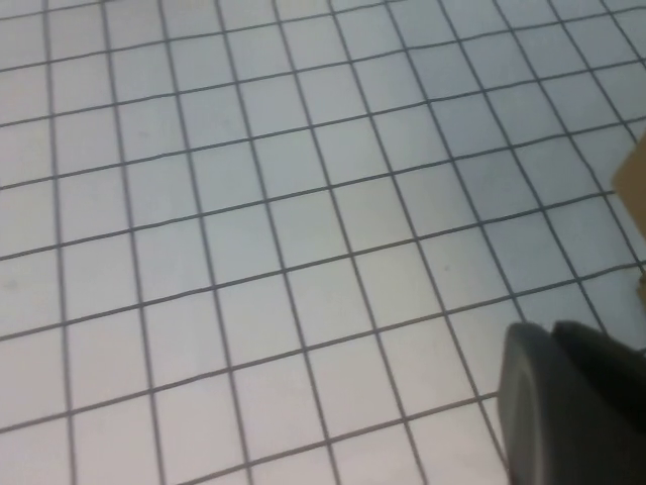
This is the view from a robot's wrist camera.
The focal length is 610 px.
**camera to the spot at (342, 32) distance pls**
452 millimeters

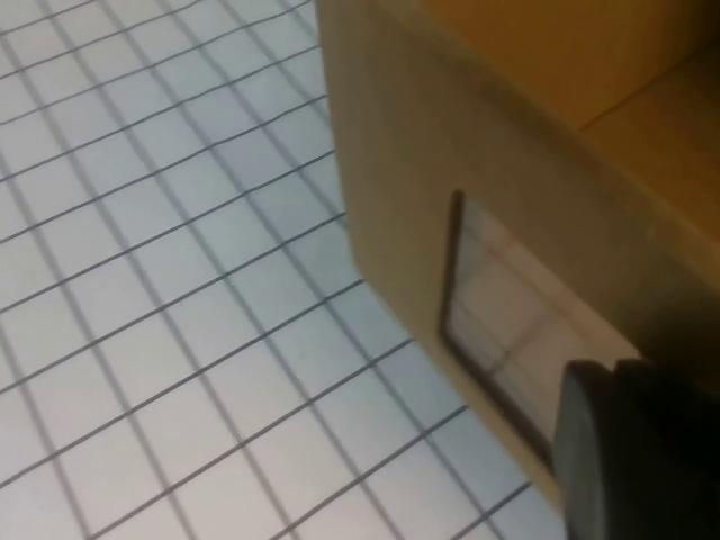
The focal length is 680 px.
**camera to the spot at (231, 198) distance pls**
442 millimeters

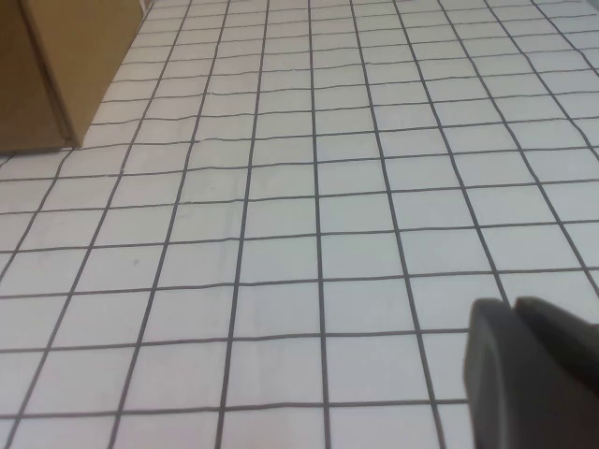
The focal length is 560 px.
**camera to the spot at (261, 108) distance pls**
482 millimeters

